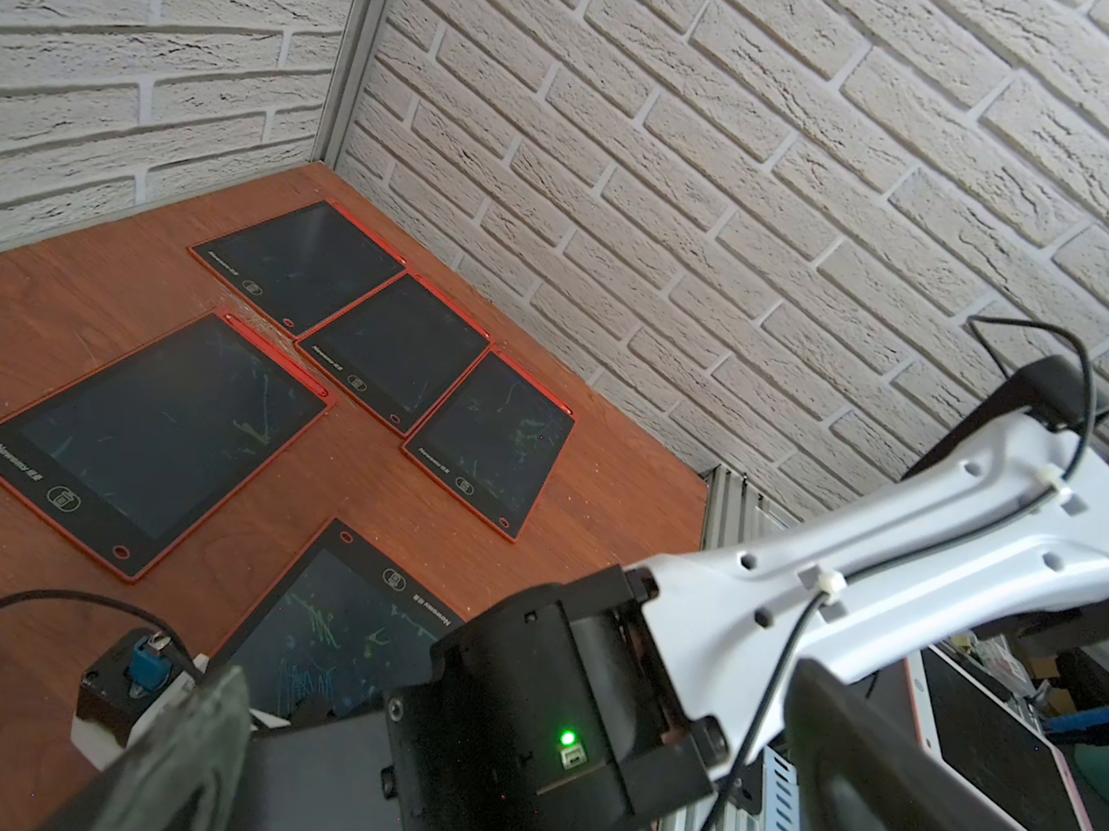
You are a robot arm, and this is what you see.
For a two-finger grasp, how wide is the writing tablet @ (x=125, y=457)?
about 14.5 cm
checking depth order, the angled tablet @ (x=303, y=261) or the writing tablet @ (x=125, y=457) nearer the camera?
the writing tablet
